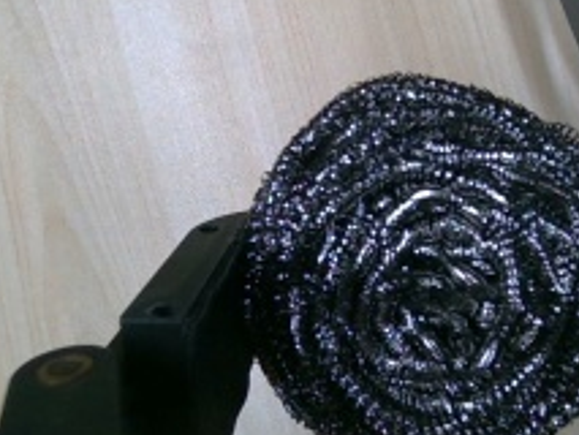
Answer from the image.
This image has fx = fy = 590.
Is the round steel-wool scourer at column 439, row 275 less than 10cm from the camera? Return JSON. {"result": true}
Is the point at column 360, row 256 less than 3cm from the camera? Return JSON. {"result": false}
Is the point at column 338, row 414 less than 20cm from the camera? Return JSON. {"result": true}
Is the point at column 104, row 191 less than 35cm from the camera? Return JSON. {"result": true}
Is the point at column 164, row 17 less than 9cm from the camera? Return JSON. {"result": false}
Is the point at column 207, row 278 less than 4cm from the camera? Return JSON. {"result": false}
